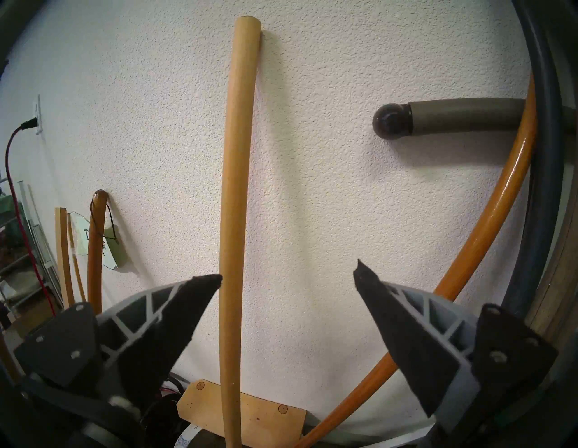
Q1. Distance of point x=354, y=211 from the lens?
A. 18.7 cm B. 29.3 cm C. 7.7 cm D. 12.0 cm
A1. B.

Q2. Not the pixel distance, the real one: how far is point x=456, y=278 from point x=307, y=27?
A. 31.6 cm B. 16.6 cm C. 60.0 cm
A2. A.

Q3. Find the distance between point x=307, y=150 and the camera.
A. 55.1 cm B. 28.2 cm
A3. B.

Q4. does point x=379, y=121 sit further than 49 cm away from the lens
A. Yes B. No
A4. B.

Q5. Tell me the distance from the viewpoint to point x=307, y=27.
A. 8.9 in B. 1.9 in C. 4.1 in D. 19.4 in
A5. A.

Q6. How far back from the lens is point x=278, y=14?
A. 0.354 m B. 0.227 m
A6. B.

